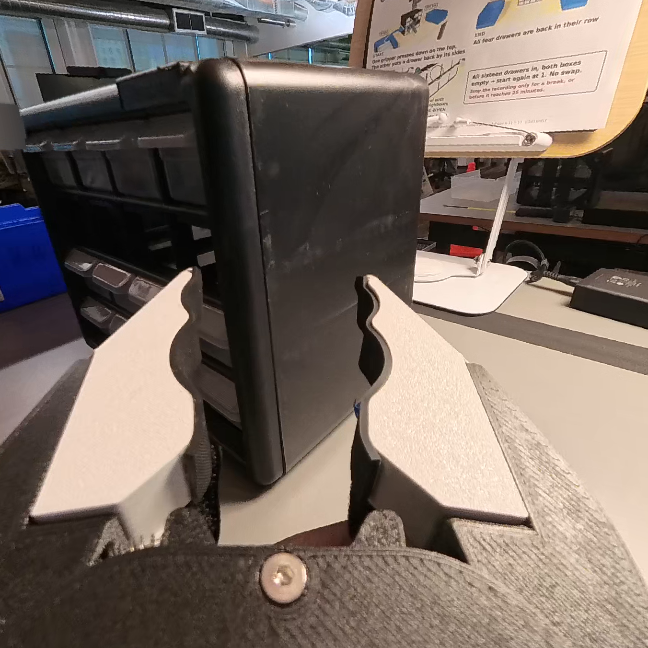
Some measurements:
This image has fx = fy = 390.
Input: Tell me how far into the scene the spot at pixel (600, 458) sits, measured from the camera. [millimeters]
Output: ~255 mm.
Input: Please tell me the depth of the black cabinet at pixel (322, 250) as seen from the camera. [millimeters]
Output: ~192 mm.
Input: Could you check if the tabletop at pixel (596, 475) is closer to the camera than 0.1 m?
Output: No.
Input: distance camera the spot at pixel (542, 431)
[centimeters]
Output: ~27.4 cm.
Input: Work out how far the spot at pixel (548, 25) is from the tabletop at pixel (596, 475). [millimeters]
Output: ~417 mm.
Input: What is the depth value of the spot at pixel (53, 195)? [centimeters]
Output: ~28.9 cm.
